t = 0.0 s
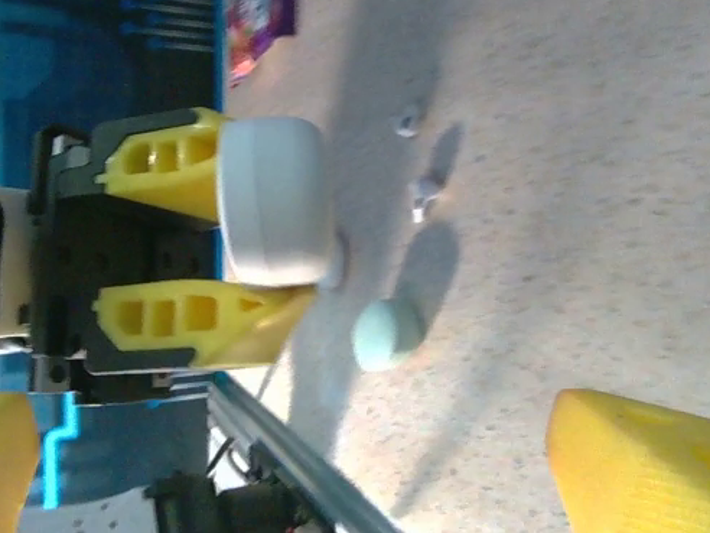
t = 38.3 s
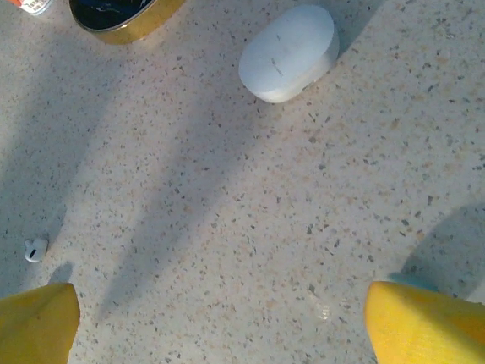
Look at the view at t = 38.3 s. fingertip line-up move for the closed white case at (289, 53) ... 0.039 m right, 0.053 m up
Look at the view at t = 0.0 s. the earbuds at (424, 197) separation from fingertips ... 0.282 m
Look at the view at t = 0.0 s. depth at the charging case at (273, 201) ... 0.140 m
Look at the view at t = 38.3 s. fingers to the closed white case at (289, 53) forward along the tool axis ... 0.126 m
